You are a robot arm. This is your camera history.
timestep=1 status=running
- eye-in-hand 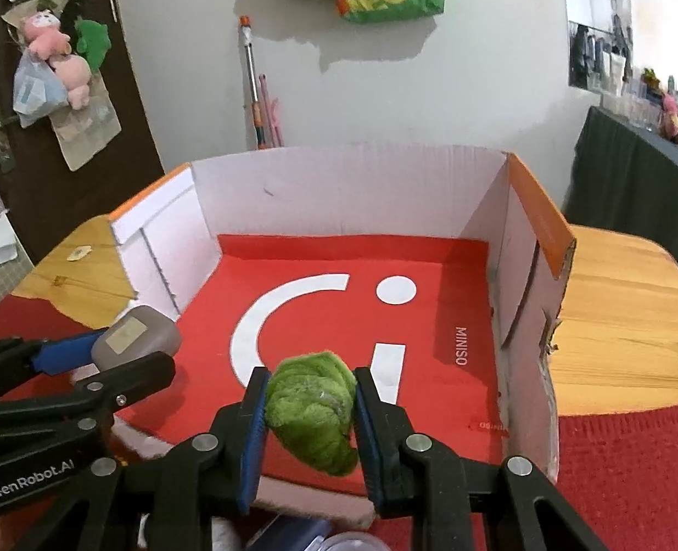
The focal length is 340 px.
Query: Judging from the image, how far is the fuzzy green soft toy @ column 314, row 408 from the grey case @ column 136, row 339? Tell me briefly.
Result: The distance is about 4.4 inches.
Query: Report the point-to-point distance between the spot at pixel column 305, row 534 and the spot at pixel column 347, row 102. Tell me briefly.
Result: I'd say 48.5 inches.
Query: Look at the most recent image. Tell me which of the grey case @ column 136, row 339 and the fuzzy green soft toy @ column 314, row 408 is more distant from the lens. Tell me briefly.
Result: The grey case is further away.
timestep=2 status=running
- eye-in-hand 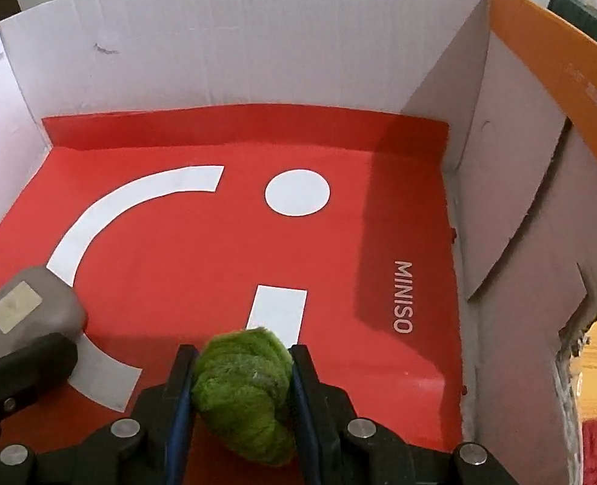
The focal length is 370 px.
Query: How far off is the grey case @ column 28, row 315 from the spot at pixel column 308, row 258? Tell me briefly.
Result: It comes to 4.7 inches.
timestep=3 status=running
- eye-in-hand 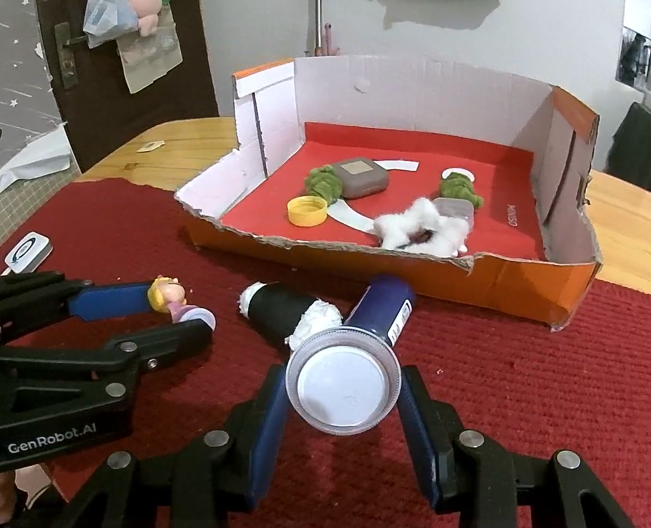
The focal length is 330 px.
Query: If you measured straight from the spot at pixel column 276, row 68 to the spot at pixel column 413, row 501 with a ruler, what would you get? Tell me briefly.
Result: It's about 14.1 inches.
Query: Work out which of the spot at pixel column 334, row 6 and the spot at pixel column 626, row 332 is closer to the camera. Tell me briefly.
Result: Pretty sure it's the spot at pixel column 626, row 332.
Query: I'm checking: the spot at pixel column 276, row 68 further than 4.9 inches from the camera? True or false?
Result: true
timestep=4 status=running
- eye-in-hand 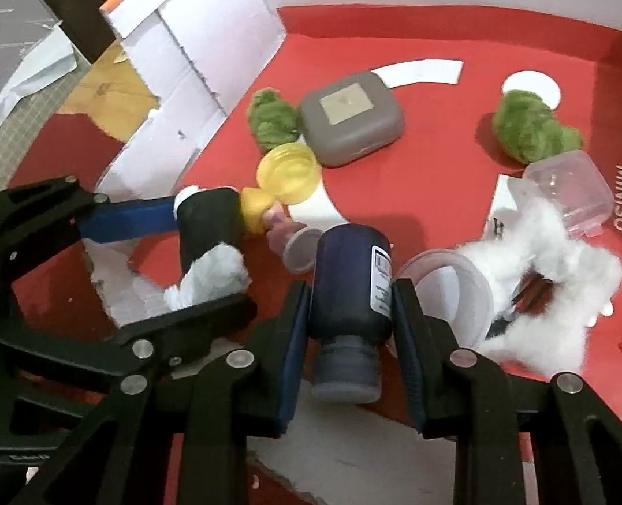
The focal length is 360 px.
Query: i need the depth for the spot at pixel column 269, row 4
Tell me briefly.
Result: About 8.2 inches from the camera.
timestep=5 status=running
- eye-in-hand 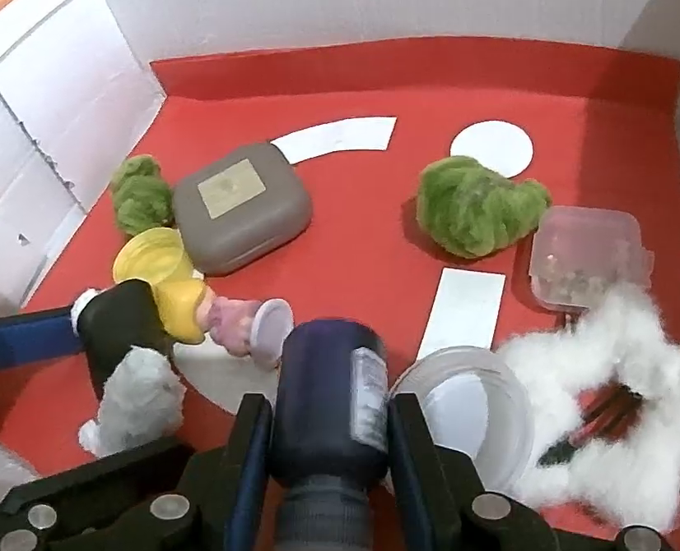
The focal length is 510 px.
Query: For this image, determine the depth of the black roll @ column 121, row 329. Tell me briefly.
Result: Approximately 5.6 inches.
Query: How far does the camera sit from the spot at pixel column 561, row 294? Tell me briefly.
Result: The depth is 5.2 inches.
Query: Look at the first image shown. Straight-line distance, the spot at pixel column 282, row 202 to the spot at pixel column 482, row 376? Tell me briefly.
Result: roughly 8.4 inches
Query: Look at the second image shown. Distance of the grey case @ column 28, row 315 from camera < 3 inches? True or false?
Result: false
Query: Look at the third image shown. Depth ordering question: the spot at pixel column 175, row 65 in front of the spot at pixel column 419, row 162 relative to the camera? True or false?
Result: false
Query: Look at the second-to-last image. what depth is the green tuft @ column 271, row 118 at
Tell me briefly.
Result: The green tuft @ column 271, row 118 sits about 6.7 inches away.
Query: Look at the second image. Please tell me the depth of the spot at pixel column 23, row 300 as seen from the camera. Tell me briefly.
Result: About 4.7 inches from the camera.
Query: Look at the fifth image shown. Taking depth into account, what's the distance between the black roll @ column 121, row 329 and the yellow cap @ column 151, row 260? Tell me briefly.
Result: About 1.3 inches apart.
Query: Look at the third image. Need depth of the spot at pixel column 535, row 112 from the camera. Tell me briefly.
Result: 9.9 inches, roughly.
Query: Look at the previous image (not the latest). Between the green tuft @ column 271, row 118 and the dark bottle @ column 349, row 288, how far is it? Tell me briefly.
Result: The distance is about 4.1 inches.
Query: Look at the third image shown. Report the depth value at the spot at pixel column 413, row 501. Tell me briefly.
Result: Its depth is about 4.4 inches.
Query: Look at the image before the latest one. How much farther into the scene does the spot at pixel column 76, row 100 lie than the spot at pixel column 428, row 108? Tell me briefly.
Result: 9.3 inches behind.
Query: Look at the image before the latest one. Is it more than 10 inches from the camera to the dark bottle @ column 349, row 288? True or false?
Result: false
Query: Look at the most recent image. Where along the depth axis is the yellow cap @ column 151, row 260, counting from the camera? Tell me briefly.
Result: It's roughly 6.7 inches from the lens.
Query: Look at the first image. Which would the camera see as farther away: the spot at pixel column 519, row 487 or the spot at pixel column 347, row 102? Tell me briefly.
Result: I think the spot at pixel column 347, row 102.
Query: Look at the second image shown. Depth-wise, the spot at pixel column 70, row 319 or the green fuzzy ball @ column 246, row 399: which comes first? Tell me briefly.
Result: I'd say the green fuzzy ball @ column 246, row 399.
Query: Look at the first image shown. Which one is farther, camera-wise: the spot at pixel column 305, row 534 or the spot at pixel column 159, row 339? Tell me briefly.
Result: The farther one is the spot at pixel column 159, row 339.
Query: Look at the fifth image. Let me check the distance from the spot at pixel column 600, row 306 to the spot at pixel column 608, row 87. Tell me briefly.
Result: Estimated: 4.2 inches.
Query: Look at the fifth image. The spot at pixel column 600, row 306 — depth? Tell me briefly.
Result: The spot at pixel column 600, row 306 sits about 4.7 inches away.
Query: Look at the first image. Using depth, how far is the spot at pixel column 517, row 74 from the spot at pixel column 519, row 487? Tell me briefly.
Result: Best guess: 48.8 inches.
